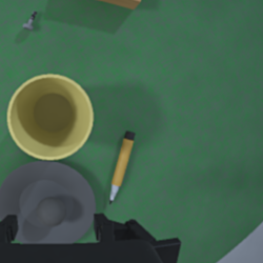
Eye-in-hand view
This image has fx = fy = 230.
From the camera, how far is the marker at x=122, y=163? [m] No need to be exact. about 0.33 meters
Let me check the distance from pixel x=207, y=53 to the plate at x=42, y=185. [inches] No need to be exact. about 13 inches
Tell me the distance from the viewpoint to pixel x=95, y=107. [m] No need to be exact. about 0.32 meters
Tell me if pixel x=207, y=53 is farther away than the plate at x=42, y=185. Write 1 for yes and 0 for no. 1
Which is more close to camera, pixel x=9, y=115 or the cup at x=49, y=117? pixel x=9, y=115
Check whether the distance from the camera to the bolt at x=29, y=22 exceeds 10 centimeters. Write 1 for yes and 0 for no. 1
